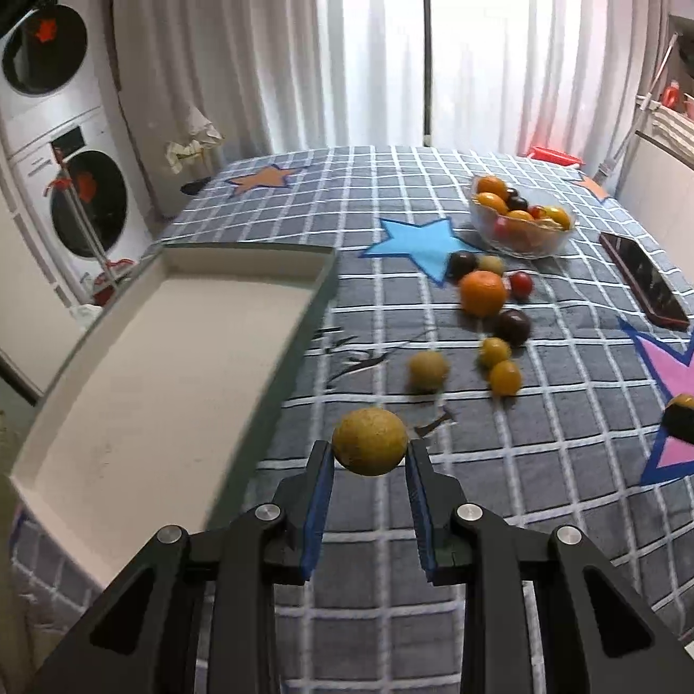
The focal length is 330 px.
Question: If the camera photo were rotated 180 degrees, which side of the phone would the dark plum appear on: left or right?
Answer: Right.

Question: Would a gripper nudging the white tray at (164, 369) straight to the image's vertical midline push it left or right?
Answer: Right.

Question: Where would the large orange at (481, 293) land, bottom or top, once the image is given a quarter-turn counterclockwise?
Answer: Top.

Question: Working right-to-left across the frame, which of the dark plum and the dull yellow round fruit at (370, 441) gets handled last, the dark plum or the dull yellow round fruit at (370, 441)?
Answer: The dull yellow round fruit.

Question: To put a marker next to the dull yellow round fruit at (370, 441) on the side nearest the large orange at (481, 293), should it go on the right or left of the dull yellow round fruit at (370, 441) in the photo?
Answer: Right.

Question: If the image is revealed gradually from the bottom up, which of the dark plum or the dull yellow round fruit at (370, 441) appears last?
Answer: The dark plum.

